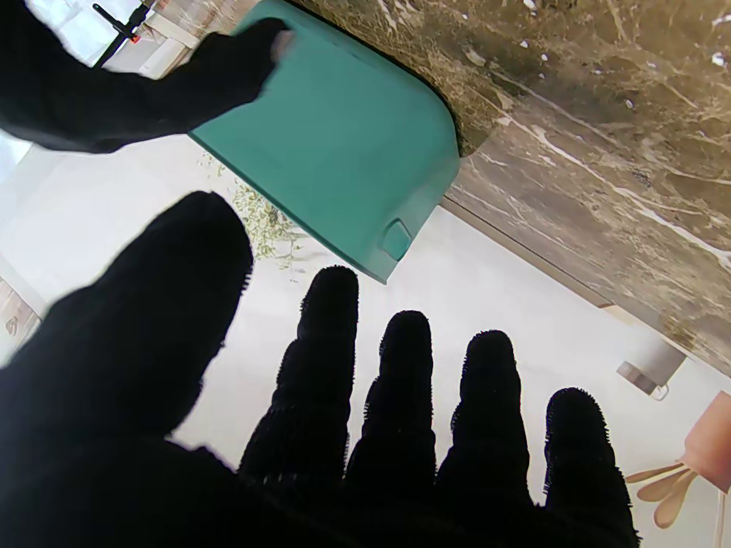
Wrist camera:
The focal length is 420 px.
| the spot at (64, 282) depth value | 824 millimeters. |
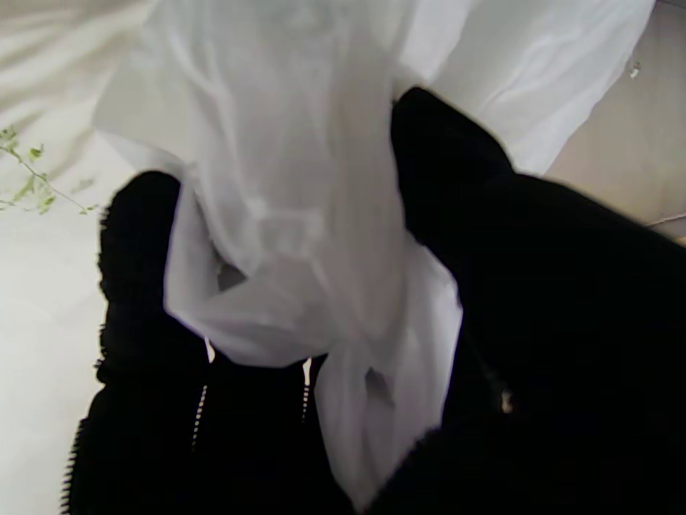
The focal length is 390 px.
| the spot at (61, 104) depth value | 329 millimeters. |
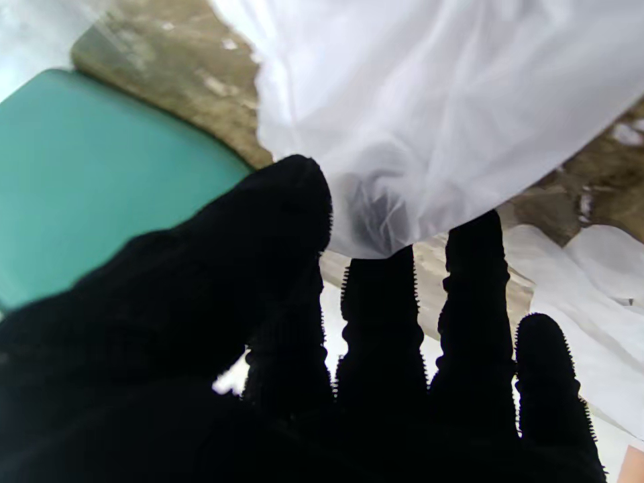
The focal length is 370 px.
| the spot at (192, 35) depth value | 166 millimeters. |
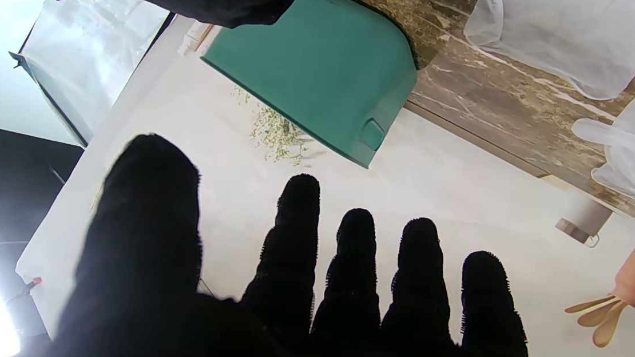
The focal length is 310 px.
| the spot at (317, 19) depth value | 338 millimeters. |
